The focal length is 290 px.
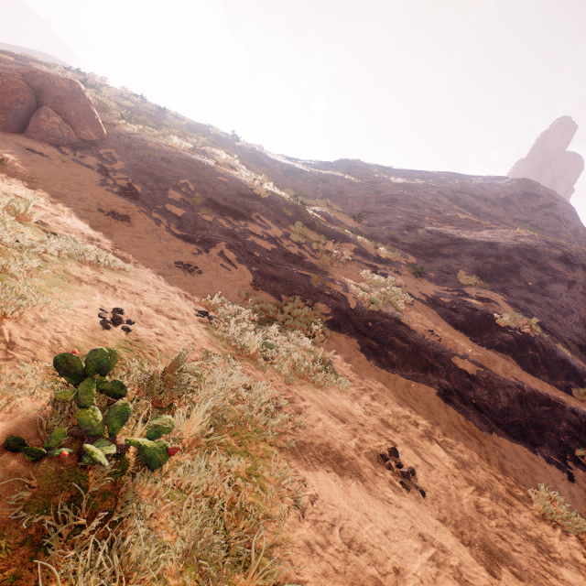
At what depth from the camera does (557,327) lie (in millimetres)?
11945

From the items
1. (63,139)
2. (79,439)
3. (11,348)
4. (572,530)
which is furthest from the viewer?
(63,139)

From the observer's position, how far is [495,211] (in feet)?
87.8

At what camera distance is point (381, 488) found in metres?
3.00

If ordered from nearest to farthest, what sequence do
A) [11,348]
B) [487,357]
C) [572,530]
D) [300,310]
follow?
1. [11,348]
2. [572,530]
3. [300,310]
4. [487,357]

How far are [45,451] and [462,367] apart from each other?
7.75 metres

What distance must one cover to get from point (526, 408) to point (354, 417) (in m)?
5.15

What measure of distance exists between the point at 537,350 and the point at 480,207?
22.3m

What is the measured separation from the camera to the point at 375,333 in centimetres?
734

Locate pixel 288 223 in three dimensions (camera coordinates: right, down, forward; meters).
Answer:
(-0.17, -2.83, 11.98)

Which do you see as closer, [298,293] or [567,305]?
[298,293]

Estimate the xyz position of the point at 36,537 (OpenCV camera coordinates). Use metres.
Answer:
(-1.17, 1.11, 1.33)

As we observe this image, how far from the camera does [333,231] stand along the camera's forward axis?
1306 cm

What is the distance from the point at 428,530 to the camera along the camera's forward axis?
2742 millimetres

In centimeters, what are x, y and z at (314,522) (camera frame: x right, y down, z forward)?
(16, 170, 217)

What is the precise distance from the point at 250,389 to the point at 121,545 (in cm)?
212

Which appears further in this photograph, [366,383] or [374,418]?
[366,383]

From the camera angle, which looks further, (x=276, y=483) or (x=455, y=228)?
(x=455, y=228)

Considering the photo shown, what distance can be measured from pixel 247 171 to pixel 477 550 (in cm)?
1596

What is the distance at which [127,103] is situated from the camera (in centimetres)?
1844

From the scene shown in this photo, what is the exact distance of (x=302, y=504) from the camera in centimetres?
220

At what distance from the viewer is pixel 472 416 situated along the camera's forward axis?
6.16 m

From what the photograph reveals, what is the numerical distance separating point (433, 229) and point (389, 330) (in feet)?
40.3
